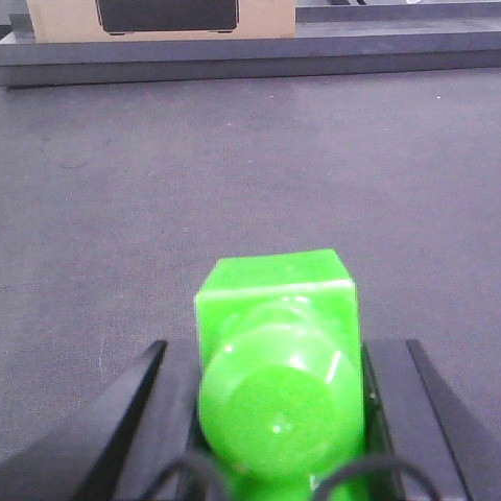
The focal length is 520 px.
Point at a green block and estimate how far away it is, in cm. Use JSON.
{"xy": [275, 303], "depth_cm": 10.4}
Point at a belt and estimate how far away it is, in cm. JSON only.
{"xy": [374, 177], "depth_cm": 77.5}
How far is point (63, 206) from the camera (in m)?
0.70
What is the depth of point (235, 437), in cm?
9.2
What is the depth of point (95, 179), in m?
0.75
